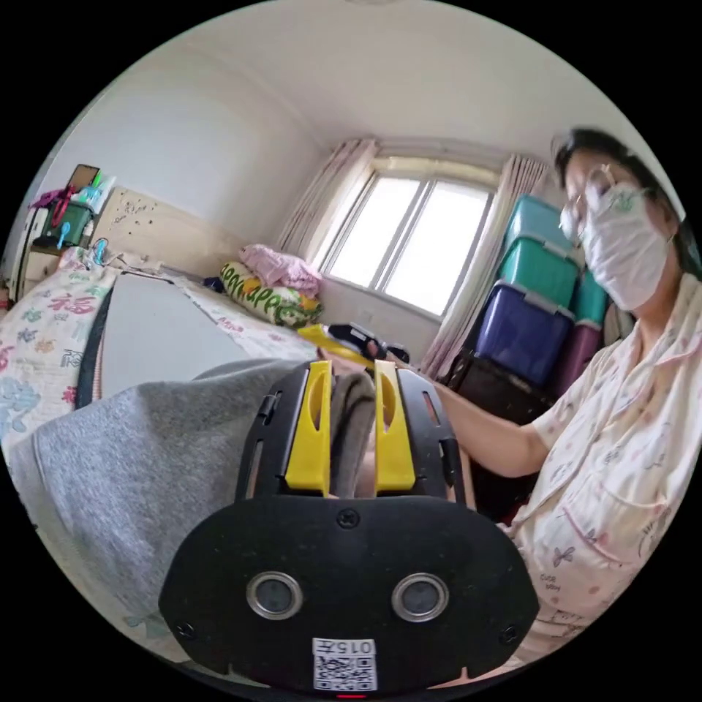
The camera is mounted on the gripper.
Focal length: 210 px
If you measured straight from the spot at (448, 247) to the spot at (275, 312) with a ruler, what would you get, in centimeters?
It's about 173.1 cm.
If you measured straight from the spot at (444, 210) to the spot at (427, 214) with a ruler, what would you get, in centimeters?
It's about 19.8 cm.
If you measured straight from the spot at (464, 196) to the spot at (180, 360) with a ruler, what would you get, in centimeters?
It's about 266.4 cm.
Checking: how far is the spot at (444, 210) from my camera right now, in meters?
Estimated at 1.721 m.
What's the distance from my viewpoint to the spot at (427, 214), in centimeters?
It's roughly 182.3 cm from the lens.
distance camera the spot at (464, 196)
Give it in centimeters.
I'd estimate 159.6 cm.
